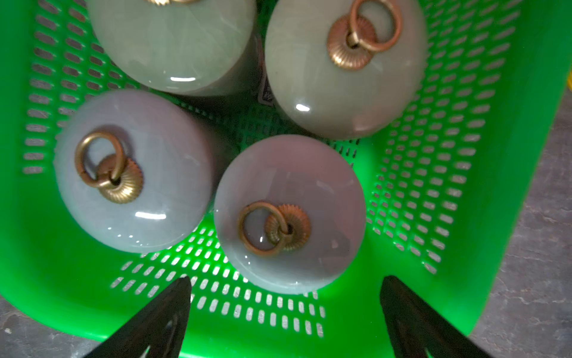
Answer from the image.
the canister located at (x=289, y=214) compared to the spot at pixel (x=455, y=21), nearer: canister located at (x=289, y=214)
lens-to-spot at pixel (x=330, y=159) distance (centimeters): 10.5
the spot at pixel (x=63, y=46) depth (from camera) (centimeters): 11.2
